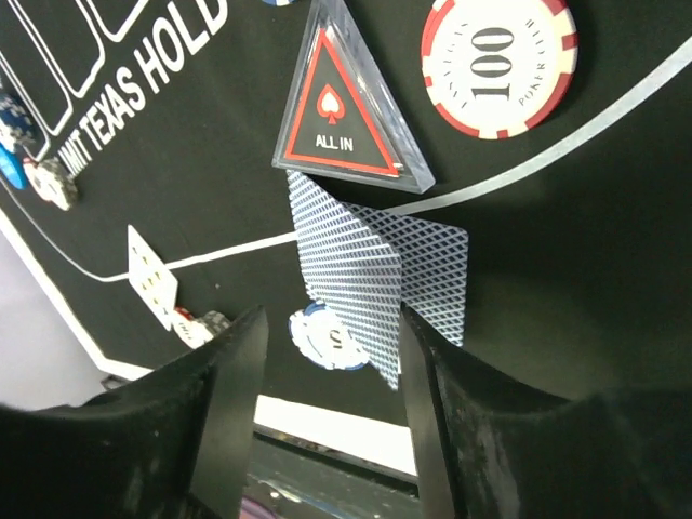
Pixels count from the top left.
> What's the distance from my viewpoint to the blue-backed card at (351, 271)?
18.1 cm.
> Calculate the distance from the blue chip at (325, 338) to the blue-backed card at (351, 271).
6.1 cm.
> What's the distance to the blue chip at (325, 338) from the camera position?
22.8 cm.
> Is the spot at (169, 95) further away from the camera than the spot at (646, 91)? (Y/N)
Y.
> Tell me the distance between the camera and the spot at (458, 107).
12.0 cm.
